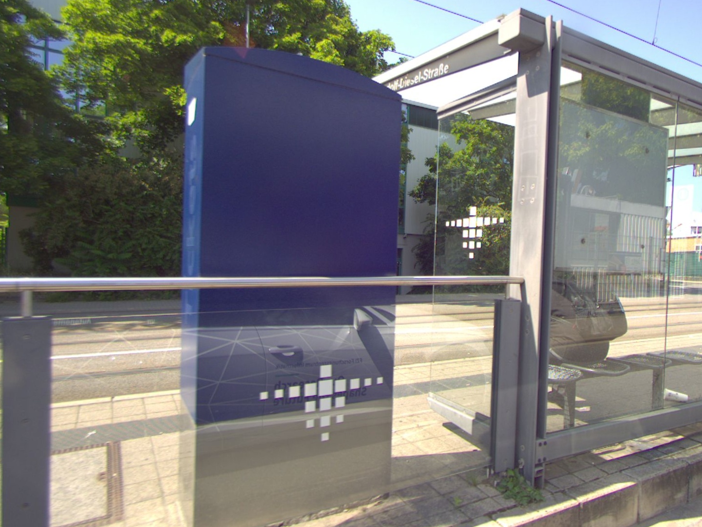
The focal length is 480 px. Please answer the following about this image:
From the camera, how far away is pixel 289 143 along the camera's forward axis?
204 cm

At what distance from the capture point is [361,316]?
2.19 metres

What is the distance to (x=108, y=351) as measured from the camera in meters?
6.22

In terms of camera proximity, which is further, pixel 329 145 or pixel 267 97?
pixel 329 145

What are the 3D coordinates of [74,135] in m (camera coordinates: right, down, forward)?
(-9.39, -4.20, 17.31)

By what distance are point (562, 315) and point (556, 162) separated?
1.17 metres

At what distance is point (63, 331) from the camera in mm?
7833

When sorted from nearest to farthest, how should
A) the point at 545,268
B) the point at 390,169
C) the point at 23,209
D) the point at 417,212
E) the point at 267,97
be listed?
the point at 267,97 < the point at 390,169 < the point at 545,268 < the point at 23,209 < the point at 417,212

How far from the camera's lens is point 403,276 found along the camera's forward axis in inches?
84.7

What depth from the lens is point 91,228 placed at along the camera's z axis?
14697 millimetres

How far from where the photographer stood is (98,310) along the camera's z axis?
11.9m

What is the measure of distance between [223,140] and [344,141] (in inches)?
20.8

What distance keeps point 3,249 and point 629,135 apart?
70.6 ft

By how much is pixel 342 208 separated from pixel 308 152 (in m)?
0.27

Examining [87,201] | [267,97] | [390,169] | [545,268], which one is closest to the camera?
[267,97]

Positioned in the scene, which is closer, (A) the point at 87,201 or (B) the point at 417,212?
(A) the point at 87,201

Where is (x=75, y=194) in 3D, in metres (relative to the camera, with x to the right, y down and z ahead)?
(-7.68, -1.85, 14.18)

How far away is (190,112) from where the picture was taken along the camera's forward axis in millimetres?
1890

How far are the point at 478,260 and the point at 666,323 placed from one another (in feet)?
38.1

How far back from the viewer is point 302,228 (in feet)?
6.88

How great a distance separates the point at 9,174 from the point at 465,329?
12.2 m

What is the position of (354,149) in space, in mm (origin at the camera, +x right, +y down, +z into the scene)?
(22, -495, 2177)

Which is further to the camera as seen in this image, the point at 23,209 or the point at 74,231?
the point at 23,209
